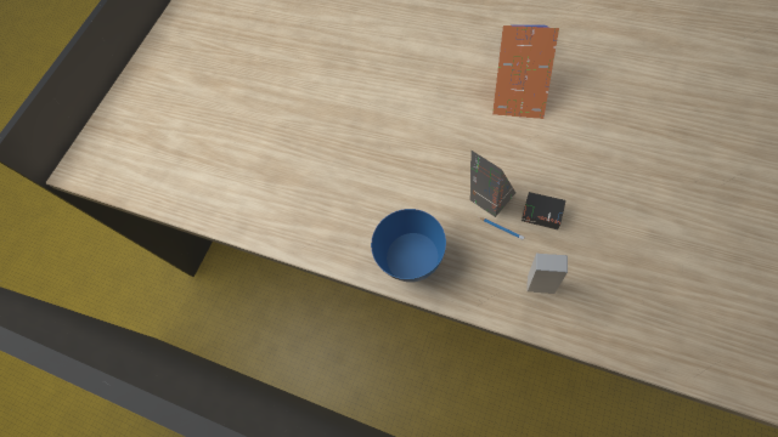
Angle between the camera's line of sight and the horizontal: 64 degrees
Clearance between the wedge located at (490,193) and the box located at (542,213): 1.0 inches
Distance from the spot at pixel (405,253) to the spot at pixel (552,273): 11.5 inches
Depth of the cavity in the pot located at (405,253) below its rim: 3.0 inches
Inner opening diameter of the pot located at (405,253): 5.4 inches
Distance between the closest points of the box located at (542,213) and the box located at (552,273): 3.9 inches
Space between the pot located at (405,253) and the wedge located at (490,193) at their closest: 3.9 inches
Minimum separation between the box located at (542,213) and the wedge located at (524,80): 7.7 inches
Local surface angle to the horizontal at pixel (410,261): 0 degrees
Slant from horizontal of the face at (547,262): 0 degrees
